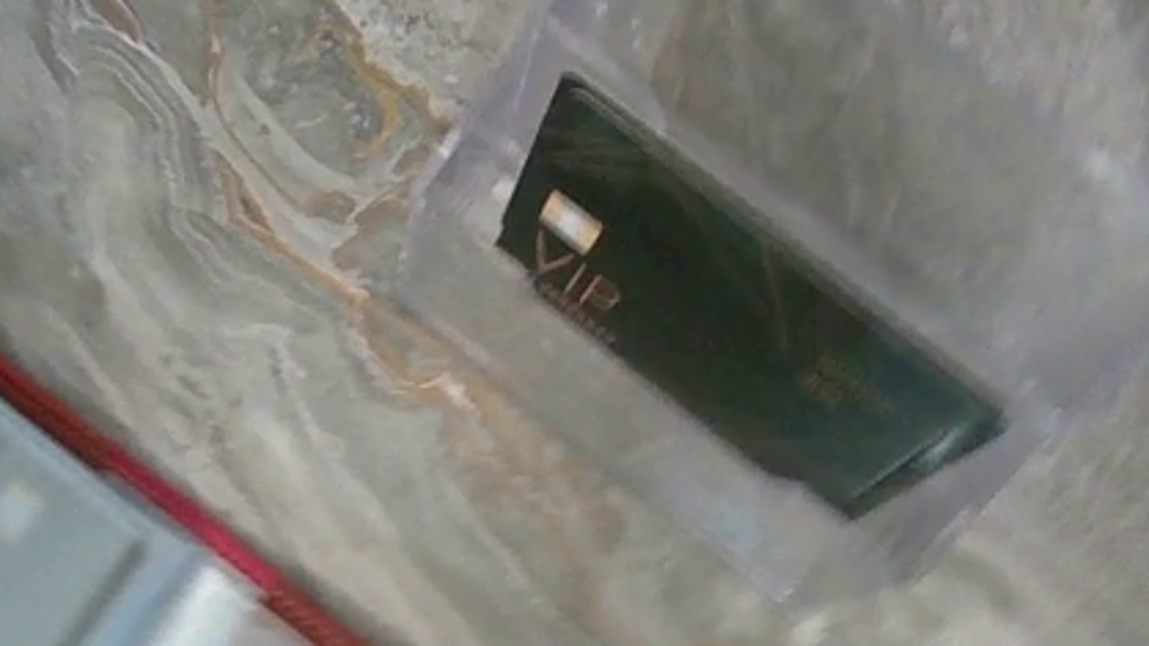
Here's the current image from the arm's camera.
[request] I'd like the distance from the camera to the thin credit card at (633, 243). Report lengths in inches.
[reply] 7.3 inches
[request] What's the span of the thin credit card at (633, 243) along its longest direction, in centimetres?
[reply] 8.6 centimetres
